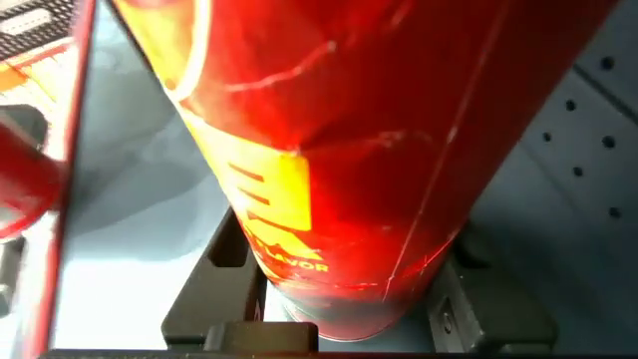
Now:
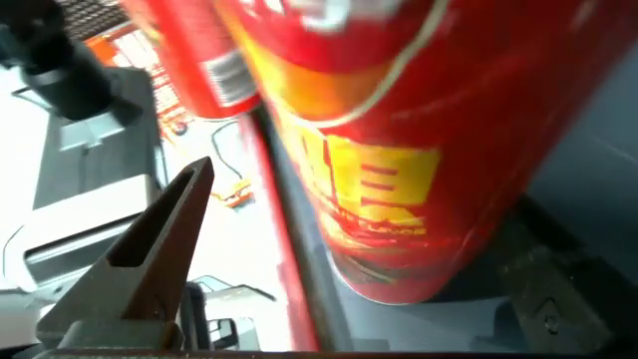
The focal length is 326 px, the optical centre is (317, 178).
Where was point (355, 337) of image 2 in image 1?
out of view
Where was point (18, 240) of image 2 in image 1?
out of view
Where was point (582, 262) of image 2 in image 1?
on the gripper
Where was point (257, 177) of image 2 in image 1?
[35, 289]
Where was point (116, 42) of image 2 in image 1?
[25, 69]
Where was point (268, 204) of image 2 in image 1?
[32, 328]
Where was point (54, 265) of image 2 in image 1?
out of view
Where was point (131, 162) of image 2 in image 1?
out of view
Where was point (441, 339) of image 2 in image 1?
out of view
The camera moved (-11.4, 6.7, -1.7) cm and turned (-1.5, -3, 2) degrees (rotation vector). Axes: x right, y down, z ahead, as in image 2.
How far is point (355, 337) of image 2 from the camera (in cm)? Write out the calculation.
Match in image 1: out of view, so can't triangulate
Estimated depth ≈ 16.3 cm
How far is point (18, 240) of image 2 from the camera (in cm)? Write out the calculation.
Match in image 1: out of view, so can't triangulate
Estimated depth ≈ 35.6 cm
